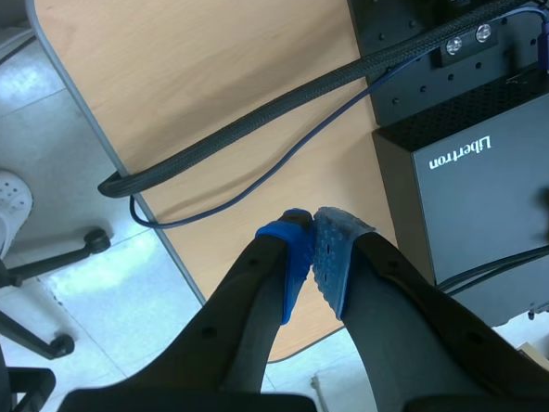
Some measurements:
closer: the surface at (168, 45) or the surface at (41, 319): surface at (168, 45)
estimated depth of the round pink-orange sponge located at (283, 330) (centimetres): Not in the image.
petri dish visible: No.
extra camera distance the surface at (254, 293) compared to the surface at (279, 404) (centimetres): 3.4
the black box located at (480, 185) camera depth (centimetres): 32.2
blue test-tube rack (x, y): Not in frame.
